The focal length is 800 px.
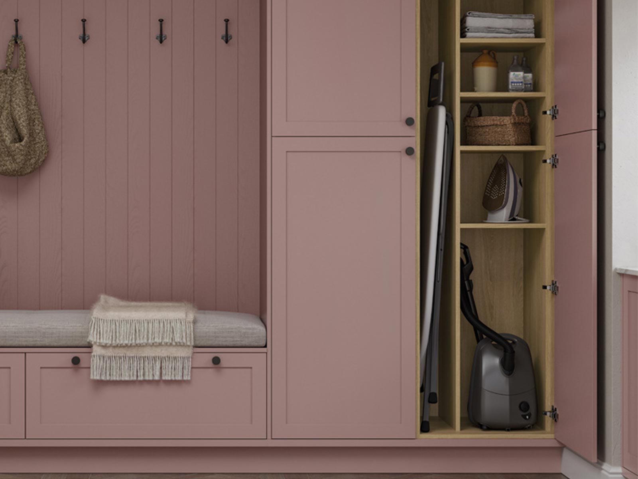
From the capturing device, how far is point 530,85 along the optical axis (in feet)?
11.4

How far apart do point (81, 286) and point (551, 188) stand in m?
2.19

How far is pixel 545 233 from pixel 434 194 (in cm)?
50

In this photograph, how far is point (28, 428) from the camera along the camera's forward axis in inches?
128

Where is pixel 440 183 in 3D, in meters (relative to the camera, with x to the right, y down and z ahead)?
(0.51, -0.23, 3.36)

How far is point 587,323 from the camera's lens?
3.02 meters

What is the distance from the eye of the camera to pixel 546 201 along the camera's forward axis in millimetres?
3365

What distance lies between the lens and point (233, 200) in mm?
3861

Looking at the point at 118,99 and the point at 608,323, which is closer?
the point at 608,323

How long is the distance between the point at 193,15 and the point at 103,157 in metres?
0.80

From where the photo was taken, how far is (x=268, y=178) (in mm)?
3301

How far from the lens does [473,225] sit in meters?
3.40

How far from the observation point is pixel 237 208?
386cm

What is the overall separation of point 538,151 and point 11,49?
243 centimetres

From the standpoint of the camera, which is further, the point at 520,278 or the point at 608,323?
the point at 520,278

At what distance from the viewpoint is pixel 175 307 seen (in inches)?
137

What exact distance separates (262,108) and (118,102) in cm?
74

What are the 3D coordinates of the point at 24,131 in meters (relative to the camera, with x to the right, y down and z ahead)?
(-1.33, -0.49, 3.63)

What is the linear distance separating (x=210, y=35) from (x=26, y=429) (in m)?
1.95

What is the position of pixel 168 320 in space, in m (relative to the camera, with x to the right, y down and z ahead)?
(-0.61, 0.33, 3.27)
